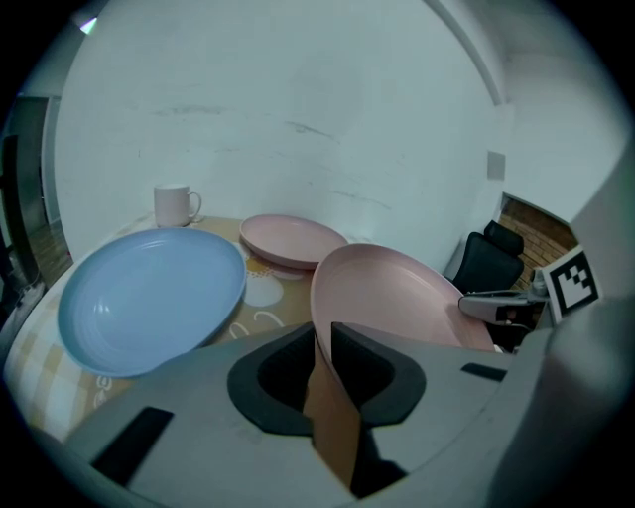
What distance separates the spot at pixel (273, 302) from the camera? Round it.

7in

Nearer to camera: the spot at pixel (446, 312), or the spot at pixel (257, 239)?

The spot at pixel (446, 312)

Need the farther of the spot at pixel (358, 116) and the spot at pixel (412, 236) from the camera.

The spot at pixel (412, 236)

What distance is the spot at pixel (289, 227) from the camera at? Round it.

16in

